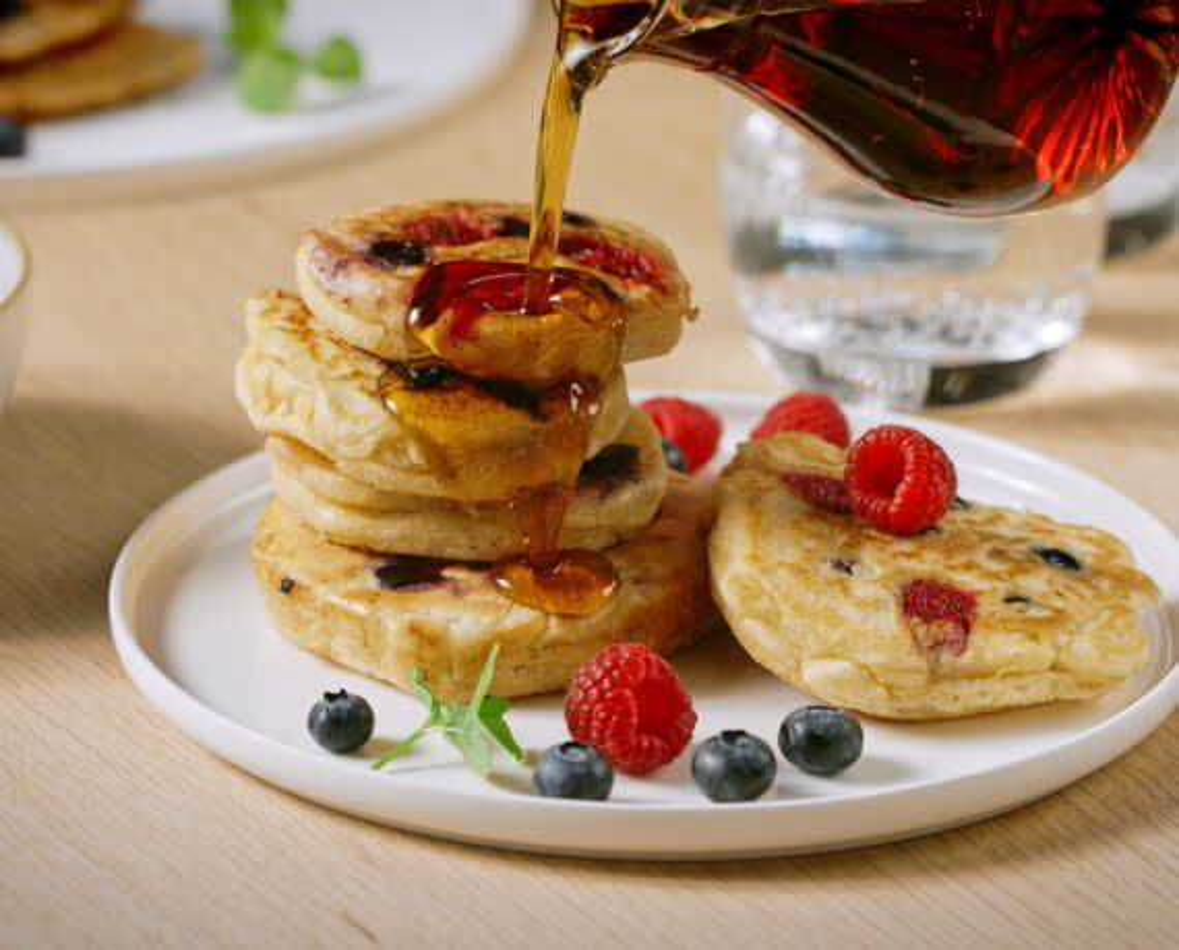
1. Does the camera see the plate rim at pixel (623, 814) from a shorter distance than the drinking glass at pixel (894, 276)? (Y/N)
Y.
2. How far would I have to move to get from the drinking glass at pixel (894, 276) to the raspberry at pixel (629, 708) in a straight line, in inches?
Roughly 9 in.
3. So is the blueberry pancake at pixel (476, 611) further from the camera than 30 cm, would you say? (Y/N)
Y.
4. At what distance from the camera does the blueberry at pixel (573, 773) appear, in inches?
Roughly 19 in.
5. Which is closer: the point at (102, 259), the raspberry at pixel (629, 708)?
The raspberry at pixel (629, 708).
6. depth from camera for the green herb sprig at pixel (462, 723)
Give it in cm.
Roughly 49 cm.
